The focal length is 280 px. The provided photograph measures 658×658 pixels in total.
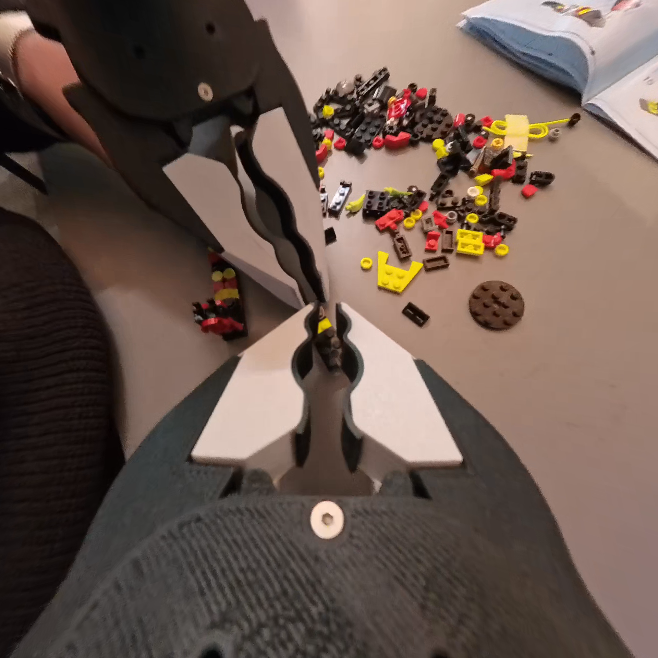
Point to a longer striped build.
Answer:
(222, 299)

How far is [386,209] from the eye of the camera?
0.646 ft

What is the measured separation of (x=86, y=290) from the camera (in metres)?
0.192

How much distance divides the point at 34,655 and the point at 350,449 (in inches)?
2.43

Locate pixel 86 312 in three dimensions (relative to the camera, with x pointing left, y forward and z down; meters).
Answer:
(0.157, 0.178, -0.011)

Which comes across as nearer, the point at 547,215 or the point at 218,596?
the point at 218,596

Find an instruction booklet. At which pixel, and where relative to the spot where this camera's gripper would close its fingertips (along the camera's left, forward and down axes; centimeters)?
(569, 46), offset (-17.3, 4.5, -18.8)

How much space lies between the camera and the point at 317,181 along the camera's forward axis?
0.150 m

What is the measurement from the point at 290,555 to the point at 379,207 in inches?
7.78

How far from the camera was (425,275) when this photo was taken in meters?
0.187

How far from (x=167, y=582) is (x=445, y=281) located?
189 mm

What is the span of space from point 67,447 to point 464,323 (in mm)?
241

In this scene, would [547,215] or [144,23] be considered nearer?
[144,23]

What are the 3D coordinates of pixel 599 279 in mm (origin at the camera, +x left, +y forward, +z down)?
(-171, 175, -31)

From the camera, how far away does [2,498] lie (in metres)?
0.134

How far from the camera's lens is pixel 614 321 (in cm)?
16.8

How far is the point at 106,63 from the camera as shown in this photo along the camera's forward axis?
0.097m

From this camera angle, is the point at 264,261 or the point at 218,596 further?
the point at 264,261

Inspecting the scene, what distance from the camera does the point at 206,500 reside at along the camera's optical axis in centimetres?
5.6
